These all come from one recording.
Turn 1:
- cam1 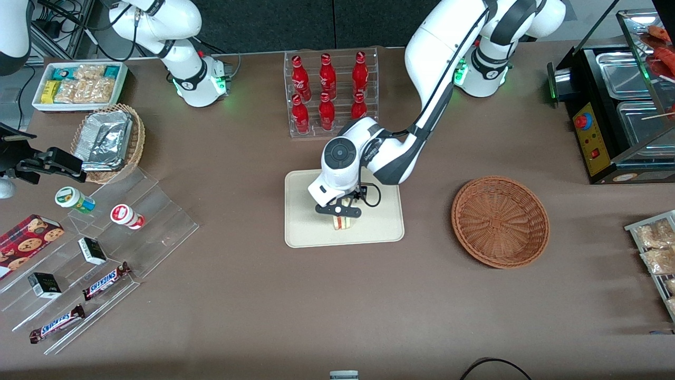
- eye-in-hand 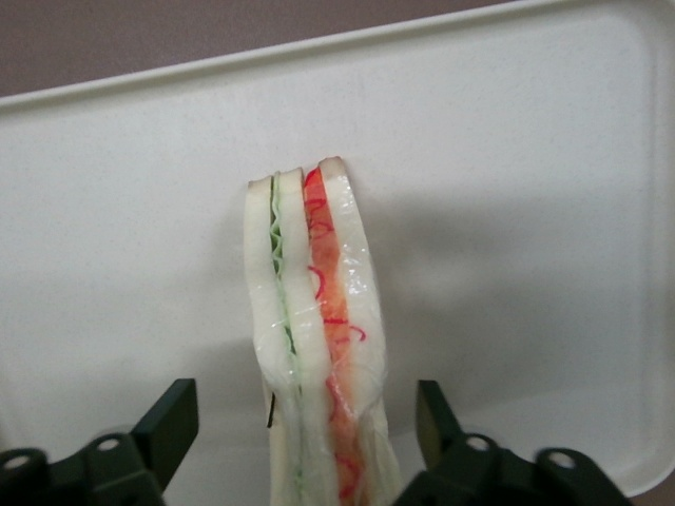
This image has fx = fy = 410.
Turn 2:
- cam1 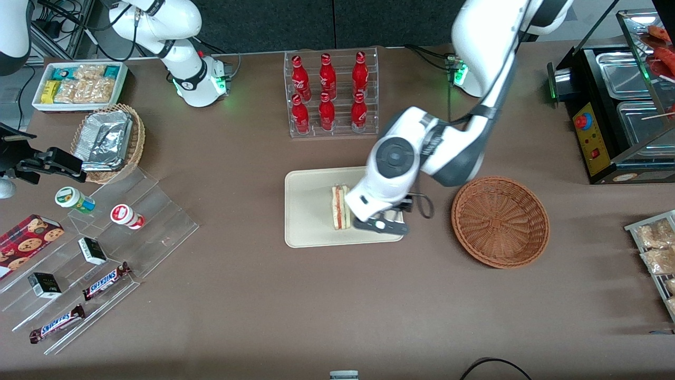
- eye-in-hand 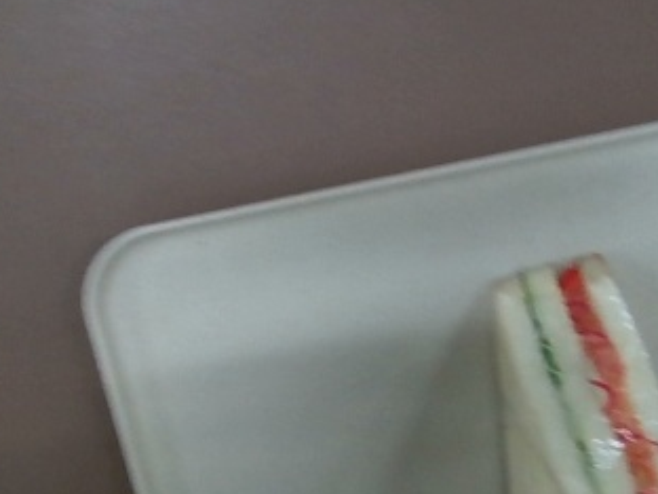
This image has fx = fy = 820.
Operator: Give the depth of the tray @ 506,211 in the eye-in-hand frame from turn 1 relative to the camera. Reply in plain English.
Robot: Close to 20.3 cm.
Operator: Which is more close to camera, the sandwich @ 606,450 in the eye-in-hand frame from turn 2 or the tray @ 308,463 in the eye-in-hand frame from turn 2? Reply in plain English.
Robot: It looks like the sandwich is nearer.
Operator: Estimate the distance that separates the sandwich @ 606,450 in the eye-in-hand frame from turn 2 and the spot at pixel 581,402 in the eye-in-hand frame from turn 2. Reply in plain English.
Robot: The distance is about 2.1 cm.
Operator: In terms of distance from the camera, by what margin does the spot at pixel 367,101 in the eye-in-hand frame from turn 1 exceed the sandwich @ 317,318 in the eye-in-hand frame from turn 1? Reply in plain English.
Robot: It's 4.4 cm farther away.
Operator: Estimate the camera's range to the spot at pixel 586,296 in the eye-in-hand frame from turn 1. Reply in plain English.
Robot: Maybe 21.5 cm.
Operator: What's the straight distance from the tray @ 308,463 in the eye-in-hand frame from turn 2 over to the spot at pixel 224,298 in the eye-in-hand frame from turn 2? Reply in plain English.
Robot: 8.5 cm
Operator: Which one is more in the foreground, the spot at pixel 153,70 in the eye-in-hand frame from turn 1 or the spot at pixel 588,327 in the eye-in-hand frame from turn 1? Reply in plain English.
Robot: That's the spot at pixel 153,70 in the eye-in-hand frame from turn 1.
